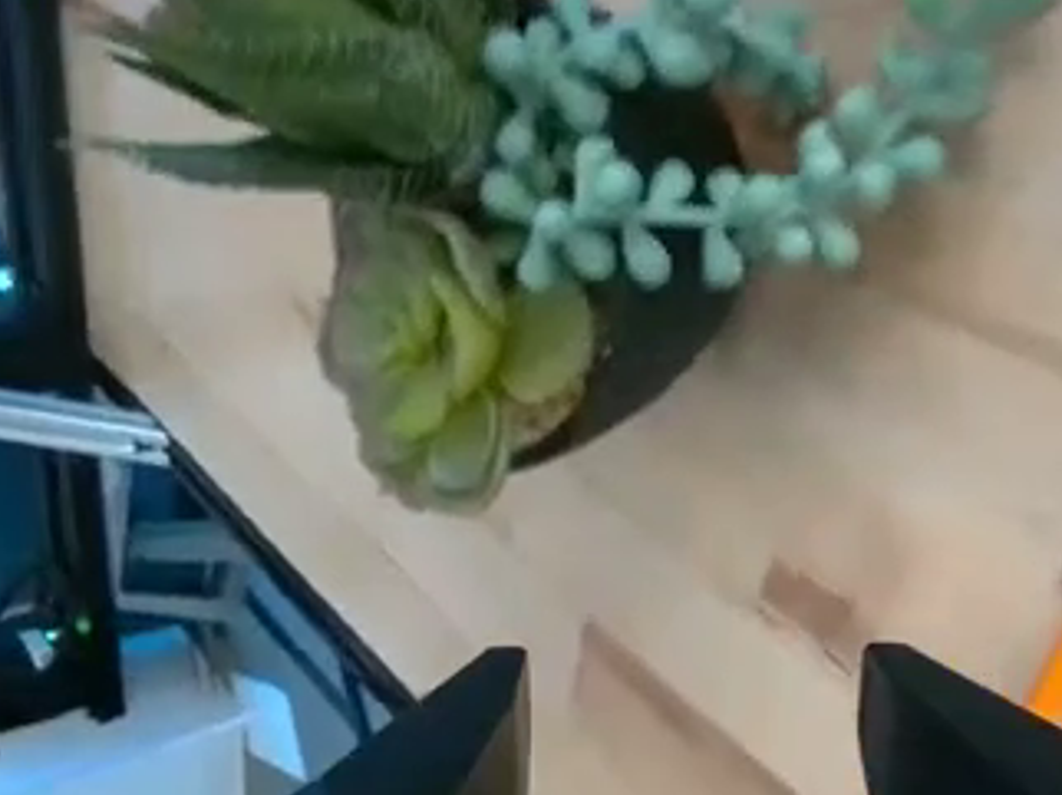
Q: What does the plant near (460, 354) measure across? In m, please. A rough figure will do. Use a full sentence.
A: The plant near (460, 354) is roughly 0.05 meters across.
